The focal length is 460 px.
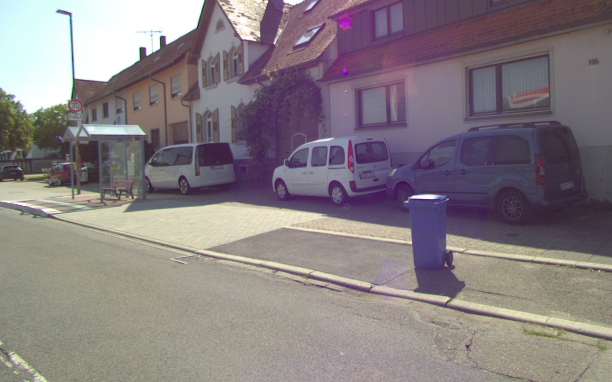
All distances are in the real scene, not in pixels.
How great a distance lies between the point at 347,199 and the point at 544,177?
5.26 meters

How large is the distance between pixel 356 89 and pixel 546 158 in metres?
8.07

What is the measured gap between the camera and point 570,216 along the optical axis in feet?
27.4

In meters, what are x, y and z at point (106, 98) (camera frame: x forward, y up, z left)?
(40.60, 7.81, 17.10)

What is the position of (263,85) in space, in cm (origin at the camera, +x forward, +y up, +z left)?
(1927, 432, 176)

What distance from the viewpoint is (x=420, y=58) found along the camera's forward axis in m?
12.2

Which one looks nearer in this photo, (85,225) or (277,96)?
(85,225)

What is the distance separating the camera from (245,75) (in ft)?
66.1

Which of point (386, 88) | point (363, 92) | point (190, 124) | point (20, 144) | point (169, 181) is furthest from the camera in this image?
point (20, 144)

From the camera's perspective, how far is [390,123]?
13995 millimetres

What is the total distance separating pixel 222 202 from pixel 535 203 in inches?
373

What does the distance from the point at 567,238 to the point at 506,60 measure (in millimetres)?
5494

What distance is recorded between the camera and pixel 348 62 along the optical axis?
15141 mm

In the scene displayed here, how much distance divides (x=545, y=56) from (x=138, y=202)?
1332 centimetres

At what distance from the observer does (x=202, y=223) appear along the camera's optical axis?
1072cm

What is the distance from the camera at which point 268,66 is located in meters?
18.8

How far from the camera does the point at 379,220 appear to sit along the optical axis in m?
9.35

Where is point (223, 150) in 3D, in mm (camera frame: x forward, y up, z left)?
(18860, 1609, 3291)

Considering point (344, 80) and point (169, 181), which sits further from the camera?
point (169, 181)

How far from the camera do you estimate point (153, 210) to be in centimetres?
1355

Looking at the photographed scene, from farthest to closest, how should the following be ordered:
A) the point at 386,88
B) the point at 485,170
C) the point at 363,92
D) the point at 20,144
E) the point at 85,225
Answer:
the point at 20,144 → the point at 363,92 → the point at 386,88 → the point at 85,225 → the point at 485,170

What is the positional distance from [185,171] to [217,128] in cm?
571

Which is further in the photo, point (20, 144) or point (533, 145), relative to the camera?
point (20, 144)
